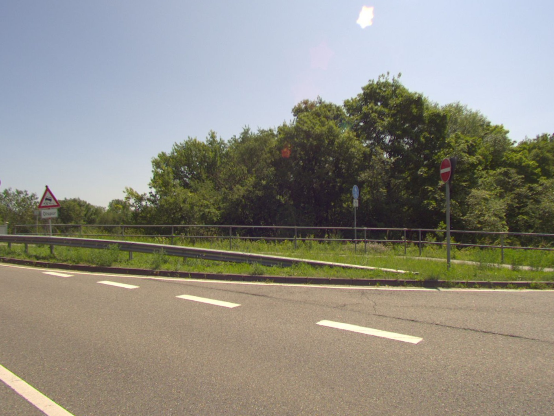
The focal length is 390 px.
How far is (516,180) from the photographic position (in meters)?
31.9

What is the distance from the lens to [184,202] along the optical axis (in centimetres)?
2877

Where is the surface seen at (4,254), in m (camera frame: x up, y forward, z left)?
(-1.74, 14.71, 10.54)

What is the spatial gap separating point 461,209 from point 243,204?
13.5 meters

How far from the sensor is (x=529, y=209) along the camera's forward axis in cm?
2902

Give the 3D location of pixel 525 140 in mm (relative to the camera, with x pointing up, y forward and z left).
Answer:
(6418, 39871, -24440)

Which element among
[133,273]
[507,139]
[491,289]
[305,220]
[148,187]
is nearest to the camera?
[491,289]

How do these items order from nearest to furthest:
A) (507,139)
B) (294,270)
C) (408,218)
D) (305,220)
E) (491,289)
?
(491,289), (294,270), (305,220), (408,218), (507,139)

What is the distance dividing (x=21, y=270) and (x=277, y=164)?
18061 mm

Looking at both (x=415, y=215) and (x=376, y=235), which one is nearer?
(x=376, y=235)

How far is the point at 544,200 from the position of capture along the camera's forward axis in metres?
29.0

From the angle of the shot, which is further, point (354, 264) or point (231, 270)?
point (354, 264)

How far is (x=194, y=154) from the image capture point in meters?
36.2

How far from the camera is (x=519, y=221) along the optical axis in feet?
99.1

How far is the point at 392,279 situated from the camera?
8849mm

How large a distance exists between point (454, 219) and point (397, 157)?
526 cm

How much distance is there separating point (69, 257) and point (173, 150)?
24.0 meters

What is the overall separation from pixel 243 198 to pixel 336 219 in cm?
672

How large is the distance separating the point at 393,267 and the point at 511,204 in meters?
23.5

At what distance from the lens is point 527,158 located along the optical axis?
112 feet

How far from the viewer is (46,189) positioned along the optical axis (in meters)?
13.6

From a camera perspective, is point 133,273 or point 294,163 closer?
point 133,273

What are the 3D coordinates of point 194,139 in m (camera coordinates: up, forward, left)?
(6.29, 37.16, 7.93)
